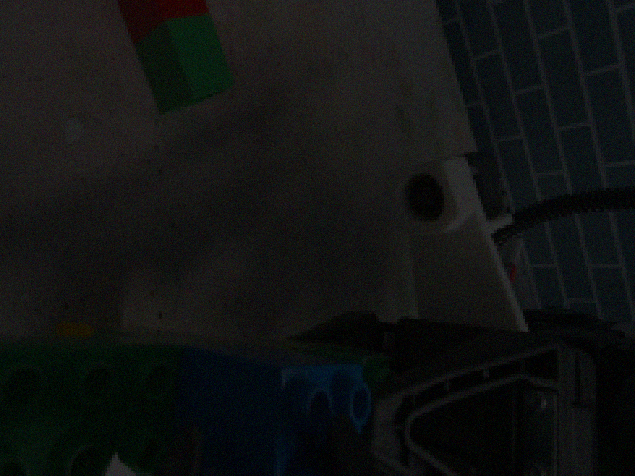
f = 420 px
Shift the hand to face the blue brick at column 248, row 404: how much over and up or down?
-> left 0.003m, up 0.005m
